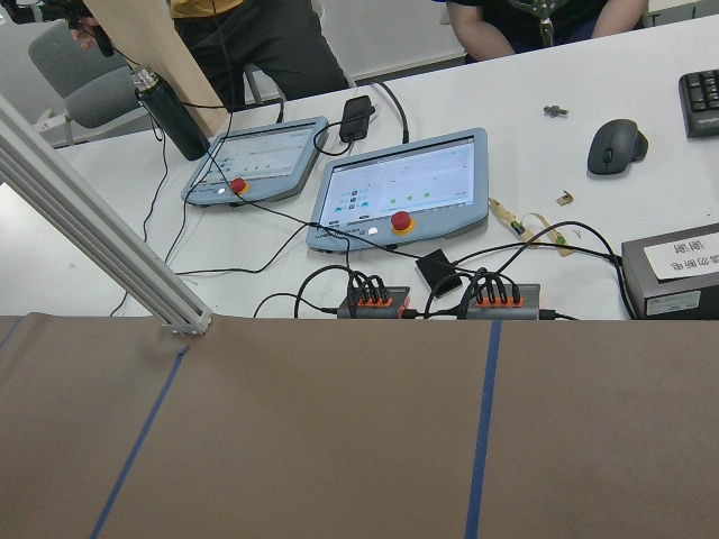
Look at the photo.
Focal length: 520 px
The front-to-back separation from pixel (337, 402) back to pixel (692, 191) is 12.6 cm.
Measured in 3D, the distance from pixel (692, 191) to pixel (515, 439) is 44.6 cm.
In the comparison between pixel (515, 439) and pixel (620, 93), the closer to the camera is pixel (515, 439).
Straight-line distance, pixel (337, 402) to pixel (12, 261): 109.2 cm.
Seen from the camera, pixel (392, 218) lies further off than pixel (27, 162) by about 29.8 cm.
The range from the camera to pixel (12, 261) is 125.5 cm.
